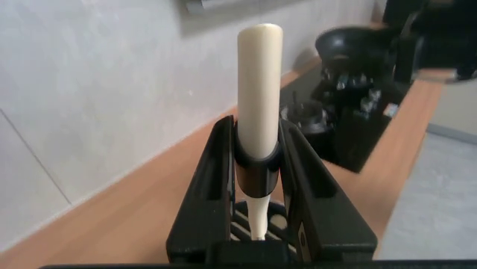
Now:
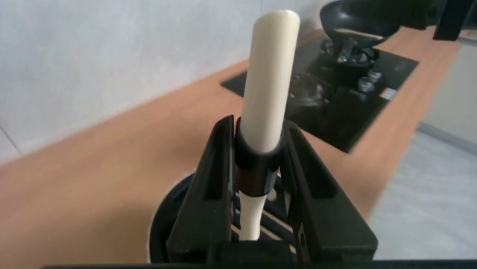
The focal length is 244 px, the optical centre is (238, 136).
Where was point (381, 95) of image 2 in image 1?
[385, 112]
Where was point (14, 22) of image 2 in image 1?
[66, 101]
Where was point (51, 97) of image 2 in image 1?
[92, 155]
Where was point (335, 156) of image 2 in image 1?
[347, 176]
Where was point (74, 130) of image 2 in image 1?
[112, 181]
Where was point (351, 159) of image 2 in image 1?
[362, 177]
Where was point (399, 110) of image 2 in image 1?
[403, 125]
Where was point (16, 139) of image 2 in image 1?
[67, 194]
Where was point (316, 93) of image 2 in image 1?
[321, 119]
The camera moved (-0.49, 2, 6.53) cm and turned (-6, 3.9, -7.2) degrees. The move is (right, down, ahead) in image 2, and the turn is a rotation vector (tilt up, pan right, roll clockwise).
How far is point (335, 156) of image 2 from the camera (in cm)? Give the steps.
Match in image 1: (347, 176)
Lens distortion: small
Without the rotation = (347, 176) rotated by (6, -3.9, 7.2) degrees = (322, 161)
Disparity in x = 322 − 335 = -13 px
Pixels from centre = 322 − 238 = 84 px
Depth = (focal length × move right − pixels from centre × move ahead) ÷ disparity = (244 × (-0.49) − 84 × 6.53) ÷ (-13) = (-119.56 − 548.52) ÷ (-13) = -668.08 ÷ (-13) = 51.4 cm
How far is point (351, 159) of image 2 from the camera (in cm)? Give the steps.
Match in image 1: (362, 177)
Lens distortion: small
Without the rotation = (362, 177) rotated by (6, -3.9, 7.2) degrees = (336, 164)
Disparity in x = 336 − 351 = -15 px
Pixels from centre = 336 − 238 = 98 px
Depth = (focal length × move right − pixels from centre × move ahead) ÷ disparity = (244 × (-0.49) − 98 × 6.53) ÷ (-15) = (-119.56 − 639.94) ÷ (-15) = -759.5 ÷ (-15) = 50.6 cm
